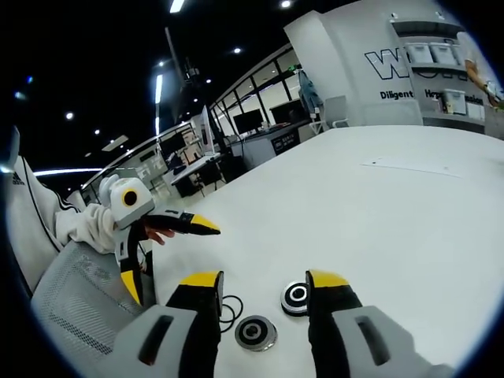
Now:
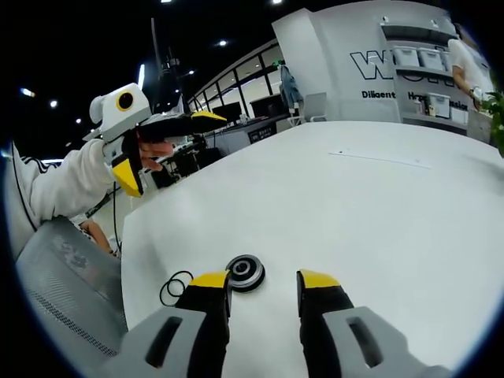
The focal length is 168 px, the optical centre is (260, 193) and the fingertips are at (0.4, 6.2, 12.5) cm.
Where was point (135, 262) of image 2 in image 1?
[166, 279]
